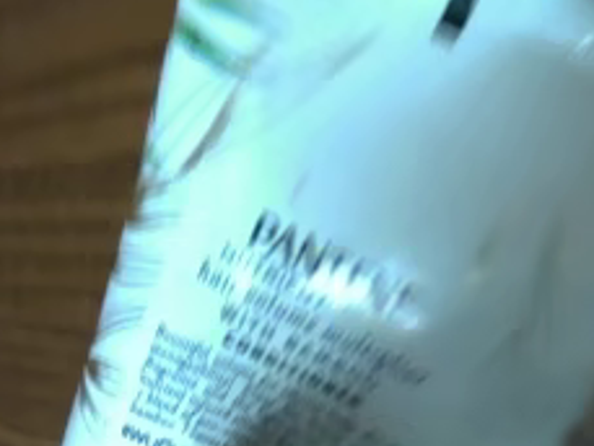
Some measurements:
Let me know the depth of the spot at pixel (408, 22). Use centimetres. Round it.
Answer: Maybe 10 centimetres.
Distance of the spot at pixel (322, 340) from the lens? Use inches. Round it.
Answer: The depth is 4 inches.
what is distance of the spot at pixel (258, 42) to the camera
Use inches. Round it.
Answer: I'd estimate 4 inches.
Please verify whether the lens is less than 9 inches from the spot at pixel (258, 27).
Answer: Yes
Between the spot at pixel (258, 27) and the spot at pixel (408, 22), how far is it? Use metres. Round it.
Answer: approx 0.02 metres
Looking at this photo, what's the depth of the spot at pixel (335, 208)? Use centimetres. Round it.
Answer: The depth is 10 centimetres.
